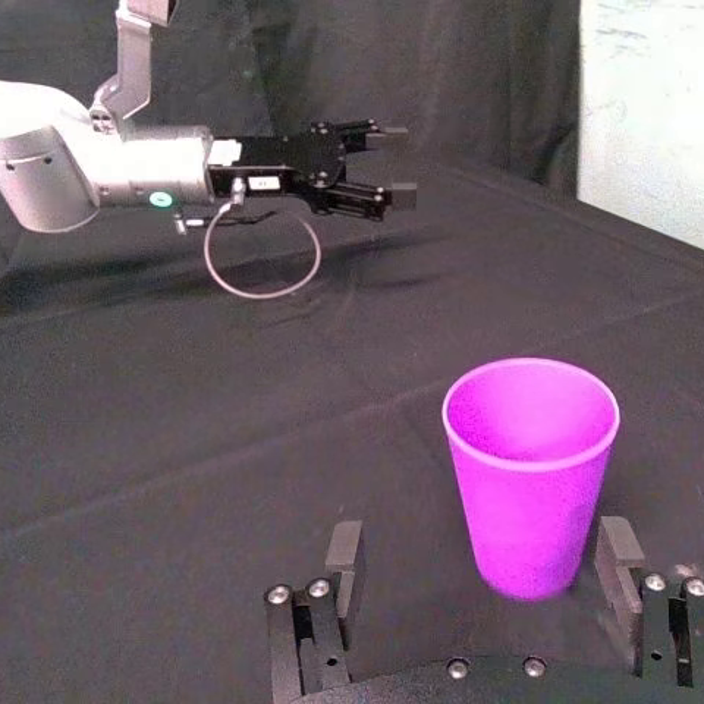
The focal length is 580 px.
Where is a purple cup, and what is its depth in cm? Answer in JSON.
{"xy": [530, 424], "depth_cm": 24.8}
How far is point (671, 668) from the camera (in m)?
0.121
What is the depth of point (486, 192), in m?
0.722
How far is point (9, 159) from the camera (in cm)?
37.2
